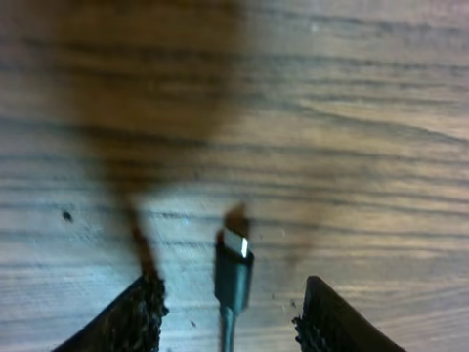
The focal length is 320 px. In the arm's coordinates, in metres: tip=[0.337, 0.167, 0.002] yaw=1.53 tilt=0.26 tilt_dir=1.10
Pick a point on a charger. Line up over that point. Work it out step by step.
Charger: at (233, 264)
Spot straight below the gripper: (233, 279)
Gap right in the picture ≈ 0.000 m
Gap up in the picture ≈ 0.006 m
Picture right, in the arm's axes = (cos(yaw), sin(yaw)) = (cos(1.53), sin(1.53)) = (0.041, 0.999)
Picture up, in the arm's axes = (-sin(yaw), cos(yaw)) = (-0.999, 0.041)
Move = gap right × picture right + gap up × picture up = 0.000 × (0.041, 0.999) + 0.006 × (-0.999, 0.041) = (-0.006, 0.000) m
Goal = tip + move = (0.337, 0.167) + (-0.006, 0.000) = (0.331, 0.167) m
Distance to move = √((-0.006)² + 0.000²) = 0.006 m
Lined up to begin with (within 0.02 m)? 0.006 < 0.02, so yes
